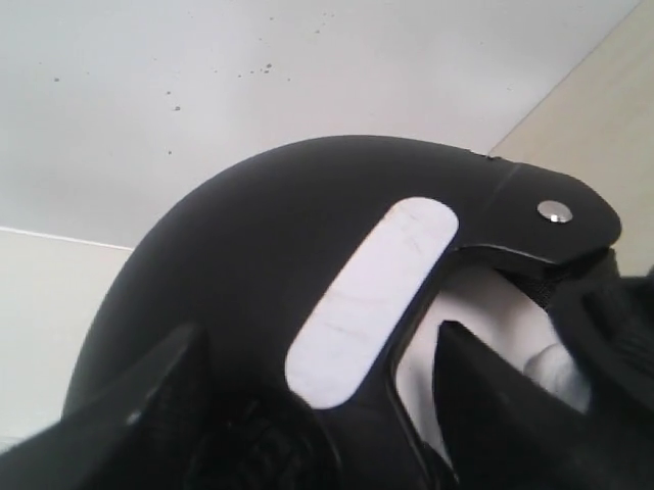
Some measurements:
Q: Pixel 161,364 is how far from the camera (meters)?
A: 0.095 meters or so.
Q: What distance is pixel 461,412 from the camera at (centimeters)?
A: About 10.2 centimeters.
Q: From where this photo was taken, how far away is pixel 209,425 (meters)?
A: 0.104 meters, roughly.
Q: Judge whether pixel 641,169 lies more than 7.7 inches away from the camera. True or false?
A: true
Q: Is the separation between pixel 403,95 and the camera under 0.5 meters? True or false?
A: false
